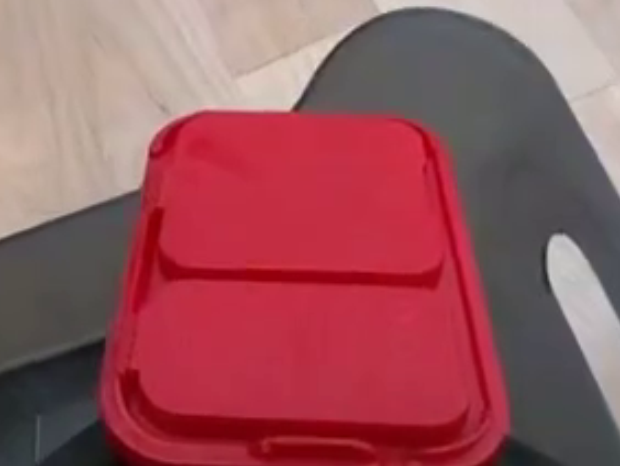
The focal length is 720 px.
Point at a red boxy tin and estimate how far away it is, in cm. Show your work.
Pixel: (302, 390)
Edges: (102, 382), (501, 395)
Apparent size = sqrt((501 - 102)**2 + (395 - 382)**2) = 399 px
Actual size ~ 4.4 cm
Depth = focal length * actual size / apparent size = 720 * 4.4 / 399 = 7.9 cm
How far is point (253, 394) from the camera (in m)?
0.076
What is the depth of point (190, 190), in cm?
9.2
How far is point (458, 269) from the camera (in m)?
0.085
